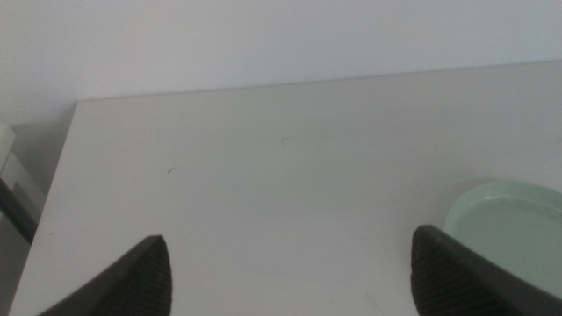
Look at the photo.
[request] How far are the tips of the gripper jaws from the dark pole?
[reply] About 40.5 cm.
